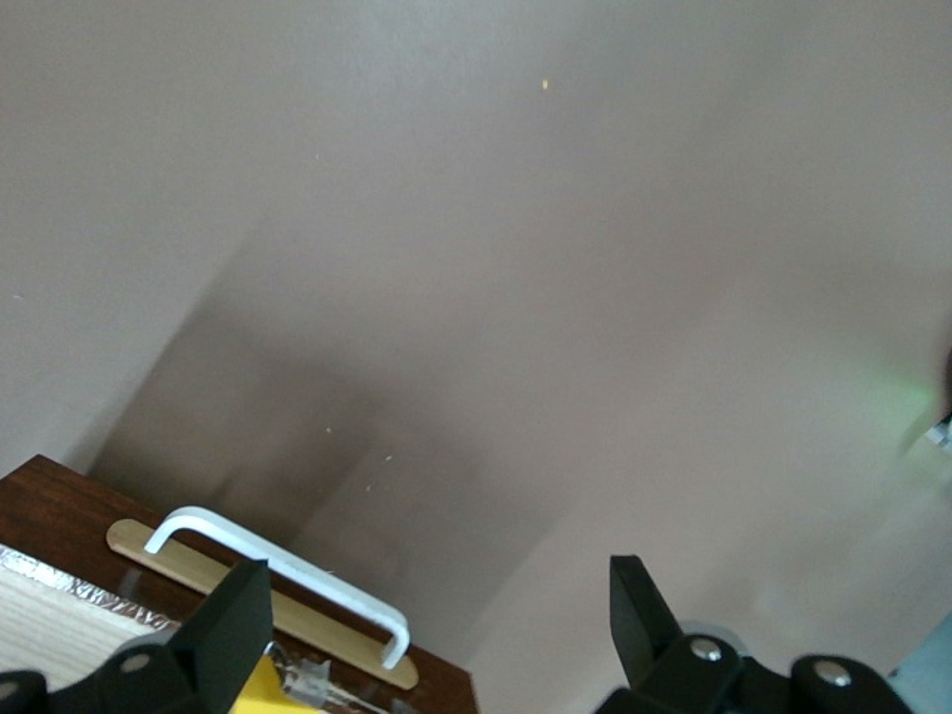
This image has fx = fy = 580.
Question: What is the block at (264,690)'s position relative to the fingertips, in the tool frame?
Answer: 10.6 centimetres to the left, 13.8 centimetres down and 13.4 centimetres forward.

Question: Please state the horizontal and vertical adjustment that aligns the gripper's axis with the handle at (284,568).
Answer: 10.0 centimetres to the left and 8.0 centimetres down.

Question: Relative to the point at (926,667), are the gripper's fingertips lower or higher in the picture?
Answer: Higher.

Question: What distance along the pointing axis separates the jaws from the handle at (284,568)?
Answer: Approximately 15.9 centimetres.

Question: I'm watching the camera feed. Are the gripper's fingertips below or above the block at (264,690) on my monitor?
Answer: Above.

